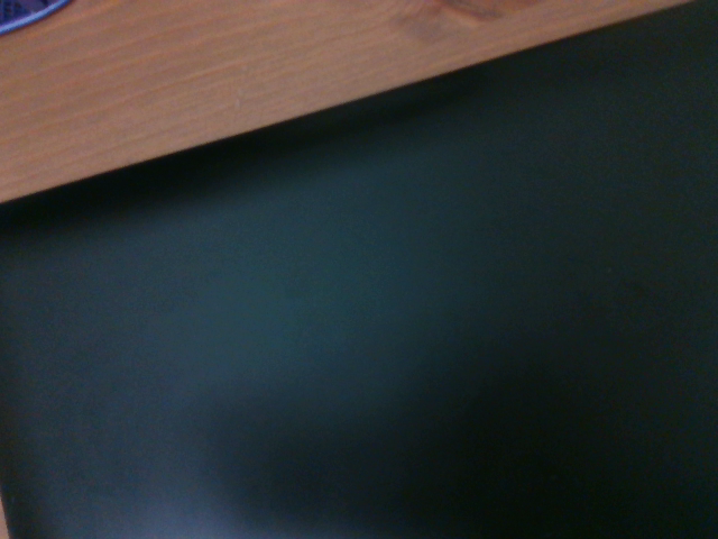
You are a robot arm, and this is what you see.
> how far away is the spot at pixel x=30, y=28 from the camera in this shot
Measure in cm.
about 23 centimetres
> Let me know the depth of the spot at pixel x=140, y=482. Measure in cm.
about 22 centimetres
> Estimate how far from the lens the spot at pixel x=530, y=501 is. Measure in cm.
about 21 centimetres
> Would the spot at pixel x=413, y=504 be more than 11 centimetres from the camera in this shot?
yep
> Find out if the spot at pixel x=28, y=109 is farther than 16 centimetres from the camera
yep
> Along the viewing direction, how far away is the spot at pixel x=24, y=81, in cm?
about 23 centimetres
